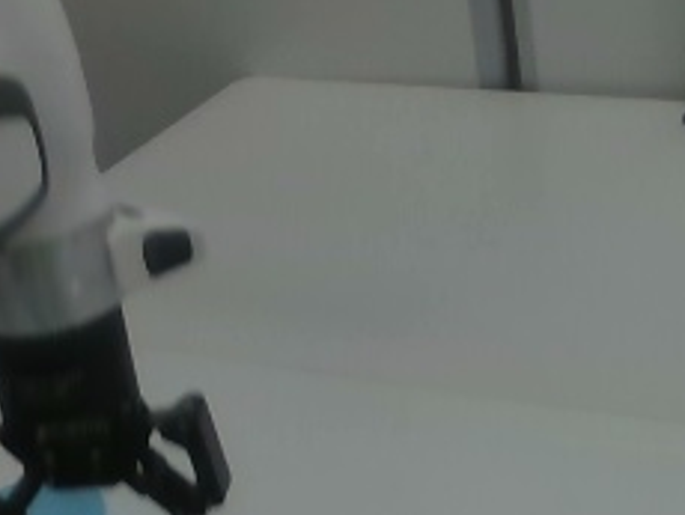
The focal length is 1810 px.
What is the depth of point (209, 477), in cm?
99.2
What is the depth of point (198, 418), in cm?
98.8
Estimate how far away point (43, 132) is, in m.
0.88
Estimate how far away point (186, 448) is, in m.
0.98
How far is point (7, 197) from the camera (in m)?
0.84
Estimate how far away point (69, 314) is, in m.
0.92
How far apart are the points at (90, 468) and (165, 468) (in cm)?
4.2
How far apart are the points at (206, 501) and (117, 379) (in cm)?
8.6
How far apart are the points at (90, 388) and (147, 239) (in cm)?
8.4
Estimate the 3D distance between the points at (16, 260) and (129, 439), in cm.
12.8
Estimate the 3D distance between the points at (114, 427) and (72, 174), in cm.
14.6
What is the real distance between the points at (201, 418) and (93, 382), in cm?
6.9
